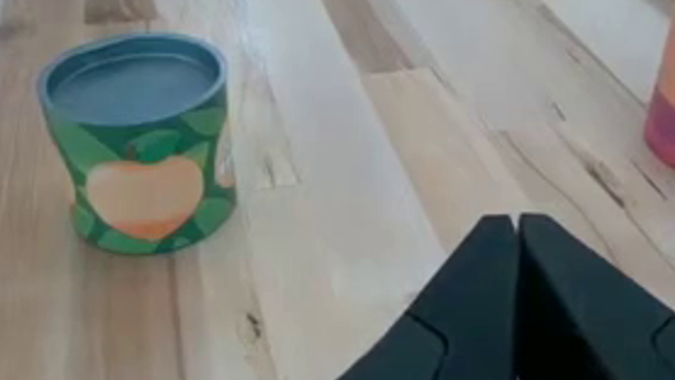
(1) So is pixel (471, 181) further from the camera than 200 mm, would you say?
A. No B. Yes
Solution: B.
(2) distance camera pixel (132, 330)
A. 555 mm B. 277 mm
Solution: B.
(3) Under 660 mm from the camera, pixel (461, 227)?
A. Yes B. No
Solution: A.
